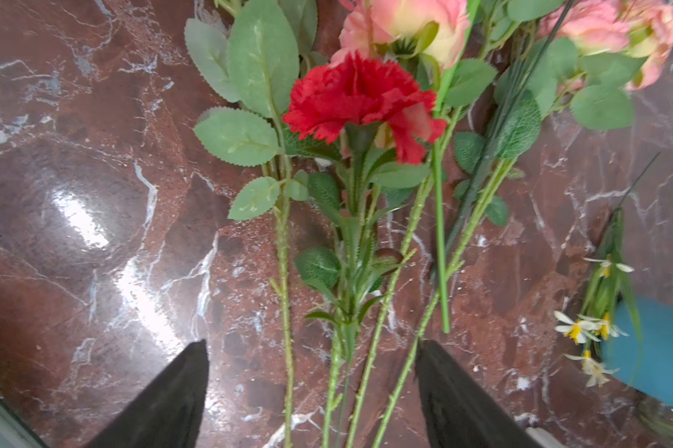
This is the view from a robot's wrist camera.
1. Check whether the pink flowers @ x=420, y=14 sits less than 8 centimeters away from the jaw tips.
No
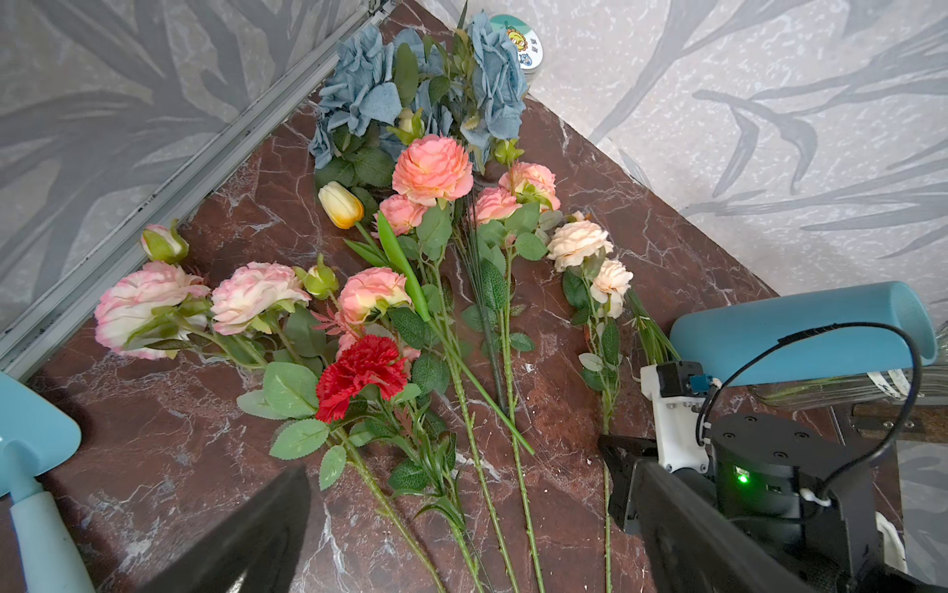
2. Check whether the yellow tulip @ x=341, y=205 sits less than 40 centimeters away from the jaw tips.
Yes
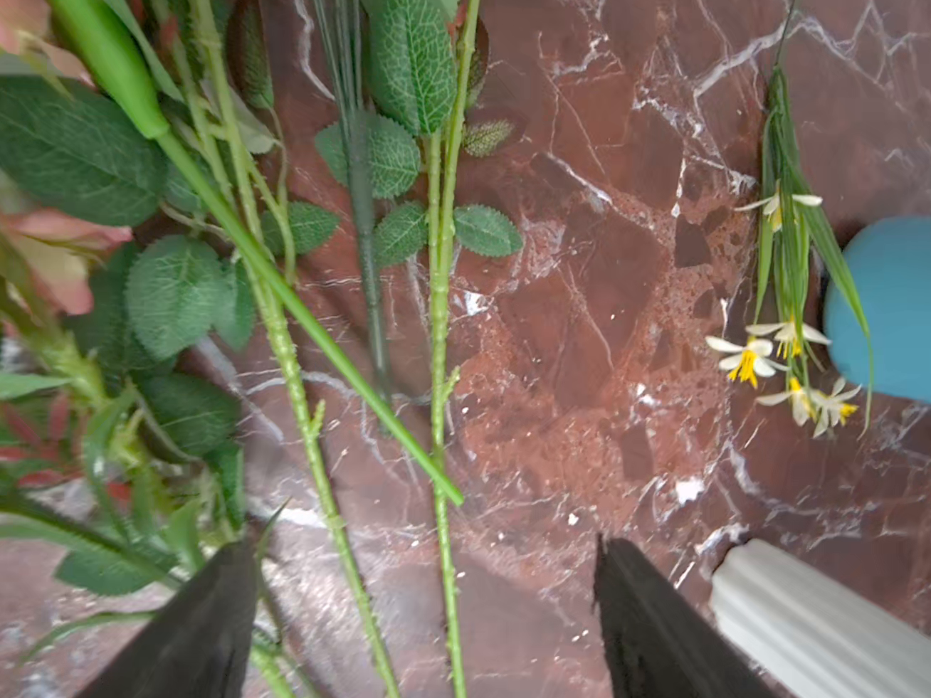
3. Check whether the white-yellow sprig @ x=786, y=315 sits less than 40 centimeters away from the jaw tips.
Yes
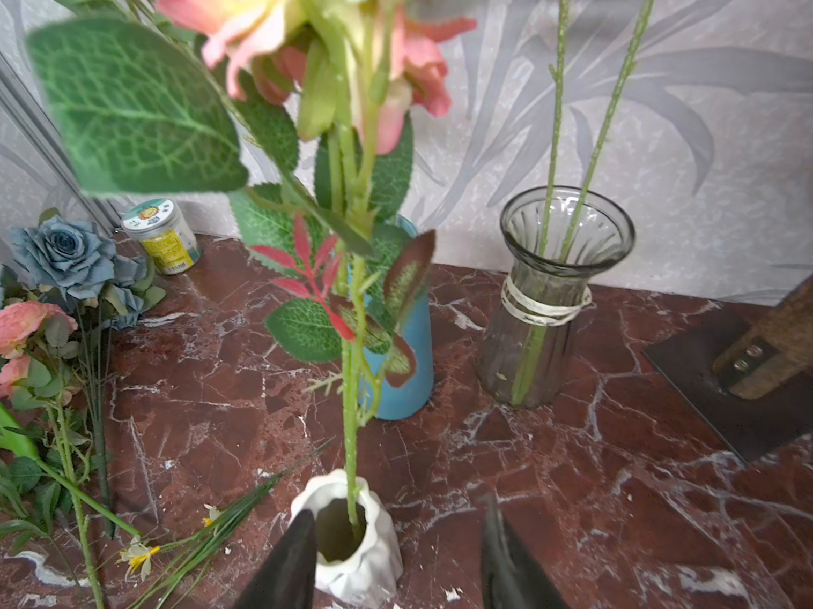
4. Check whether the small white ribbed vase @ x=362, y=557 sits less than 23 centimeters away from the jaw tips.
Yes
